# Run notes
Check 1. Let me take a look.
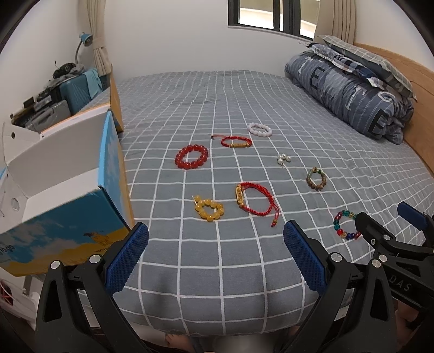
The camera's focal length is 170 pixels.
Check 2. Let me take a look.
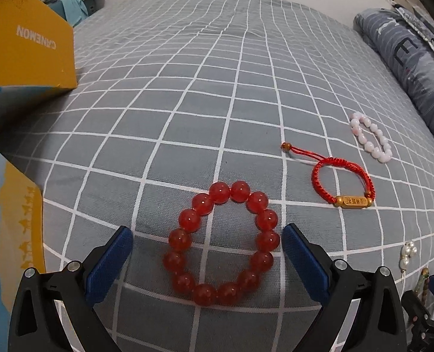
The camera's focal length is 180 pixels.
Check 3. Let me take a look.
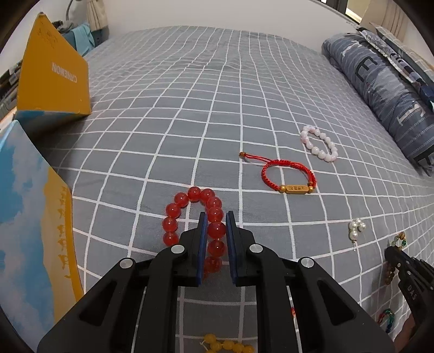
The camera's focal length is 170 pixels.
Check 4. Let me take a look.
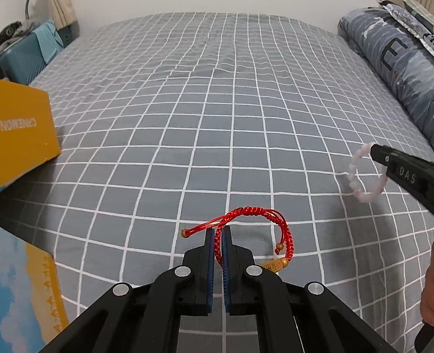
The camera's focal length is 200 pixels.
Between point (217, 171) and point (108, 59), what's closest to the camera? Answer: point (217, 171)
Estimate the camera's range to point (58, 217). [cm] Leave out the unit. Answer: 18.8
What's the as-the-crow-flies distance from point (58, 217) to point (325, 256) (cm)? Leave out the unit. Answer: 32.0
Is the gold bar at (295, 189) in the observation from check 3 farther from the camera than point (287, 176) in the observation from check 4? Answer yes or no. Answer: No
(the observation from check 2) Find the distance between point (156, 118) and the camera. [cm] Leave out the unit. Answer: 15.6
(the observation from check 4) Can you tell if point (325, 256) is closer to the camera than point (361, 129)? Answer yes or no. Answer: Yes
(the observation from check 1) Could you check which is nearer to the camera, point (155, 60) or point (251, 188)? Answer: point (251, 188)
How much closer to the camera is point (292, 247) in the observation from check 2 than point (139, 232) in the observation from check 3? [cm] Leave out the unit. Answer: 4.3
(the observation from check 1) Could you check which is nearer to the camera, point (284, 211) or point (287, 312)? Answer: point (287, 312)
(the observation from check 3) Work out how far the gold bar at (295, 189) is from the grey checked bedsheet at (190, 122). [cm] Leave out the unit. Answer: 16.8
